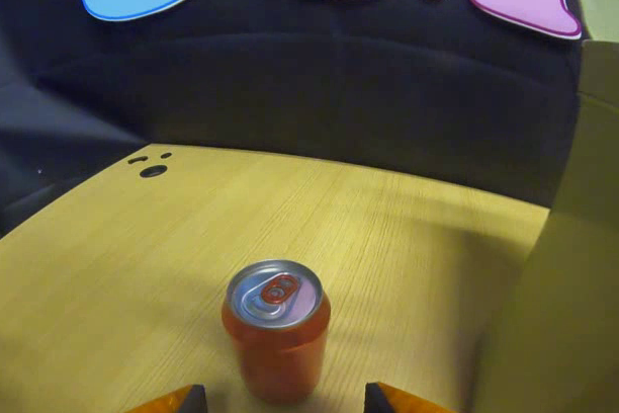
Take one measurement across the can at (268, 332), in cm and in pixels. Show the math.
Real size ≈ 5.5 cm
Opposite edges: (228, 332), (327, 332)
Apparent size = 327 - 228 = 99 px
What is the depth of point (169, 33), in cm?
37.8
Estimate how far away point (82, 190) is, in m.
0.533
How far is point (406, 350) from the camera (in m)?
0.257
